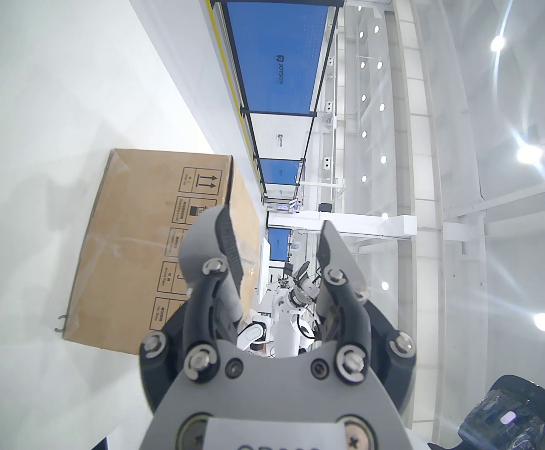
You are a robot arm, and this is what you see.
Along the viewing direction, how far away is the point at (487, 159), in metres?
4.08 m.

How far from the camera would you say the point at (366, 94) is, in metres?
6.57 m.

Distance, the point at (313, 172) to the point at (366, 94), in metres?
3.14 m.

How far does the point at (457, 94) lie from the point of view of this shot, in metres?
4.68 m.

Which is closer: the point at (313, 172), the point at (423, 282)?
The point at (423, 282).

